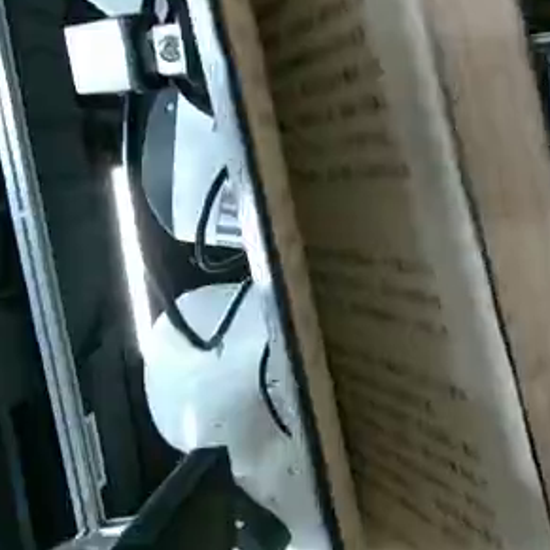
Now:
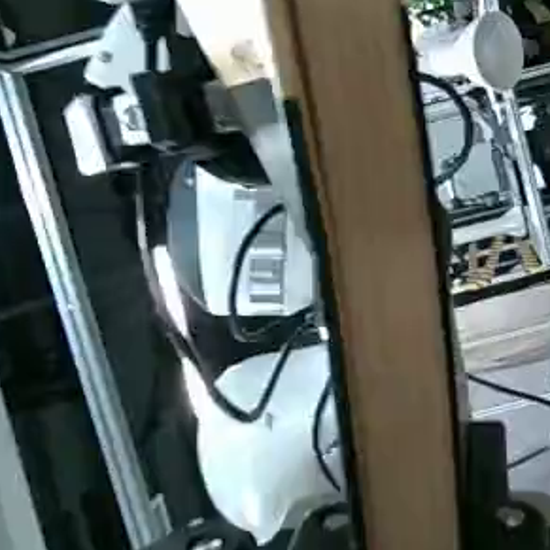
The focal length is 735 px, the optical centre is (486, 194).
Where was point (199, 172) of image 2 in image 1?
[180, 101]
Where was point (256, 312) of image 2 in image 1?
[221, 243]
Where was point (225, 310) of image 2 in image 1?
[192, 238]
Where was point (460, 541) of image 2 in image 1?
on the gripper
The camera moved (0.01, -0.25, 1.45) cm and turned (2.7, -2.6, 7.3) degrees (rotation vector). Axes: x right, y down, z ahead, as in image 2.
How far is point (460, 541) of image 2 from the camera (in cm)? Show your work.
Same point in image 1: it moves with the camera, so can't triangulate
Depth by eye ≈ 9.8 cm
